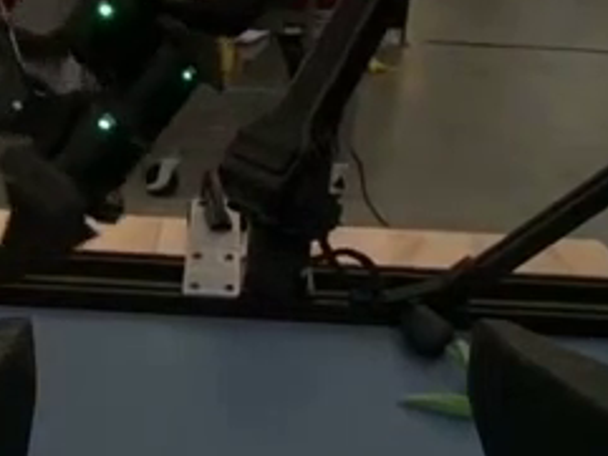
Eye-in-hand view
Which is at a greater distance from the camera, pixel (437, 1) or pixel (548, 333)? pixel (437, 1)
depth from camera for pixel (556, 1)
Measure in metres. 5.414
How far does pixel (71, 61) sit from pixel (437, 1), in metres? 5.137
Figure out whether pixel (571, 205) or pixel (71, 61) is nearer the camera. pixel (71, 61)
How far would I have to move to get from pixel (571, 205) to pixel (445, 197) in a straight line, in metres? 2.189
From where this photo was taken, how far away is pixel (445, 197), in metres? 2.867
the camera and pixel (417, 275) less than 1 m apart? yes
